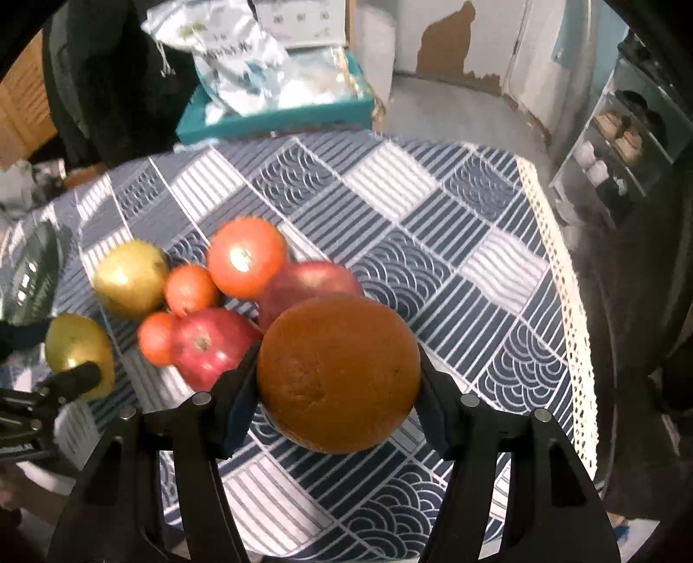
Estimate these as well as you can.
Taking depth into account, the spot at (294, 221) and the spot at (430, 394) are 8.3 inches apart.
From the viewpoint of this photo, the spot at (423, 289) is 8.6 inches away.
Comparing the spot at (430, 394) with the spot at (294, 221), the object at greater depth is the spot at (294, 221).
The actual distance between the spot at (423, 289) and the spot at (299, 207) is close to 5.6 inches.
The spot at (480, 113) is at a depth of 39.4 inches.
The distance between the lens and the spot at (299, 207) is 10.2 inches.
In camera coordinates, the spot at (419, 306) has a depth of 8.4 inches.
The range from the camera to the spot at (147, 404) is 6.8 inches.
